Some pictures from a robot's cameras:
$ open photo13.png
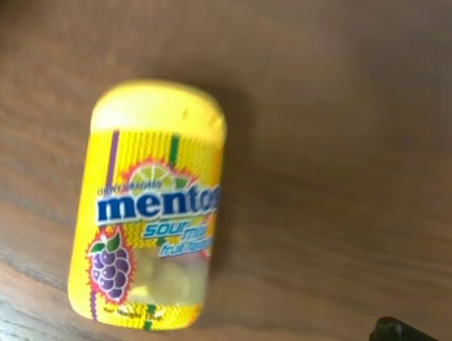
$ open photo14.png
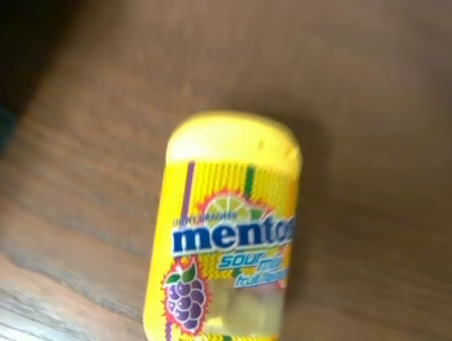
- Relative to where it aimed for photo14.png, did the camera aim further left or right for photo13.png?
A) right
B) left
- A
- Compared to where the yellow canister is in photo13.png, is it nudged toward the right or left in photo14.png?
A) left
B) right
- B
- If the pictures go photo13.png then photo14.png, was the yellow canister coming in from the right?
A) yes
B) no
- B
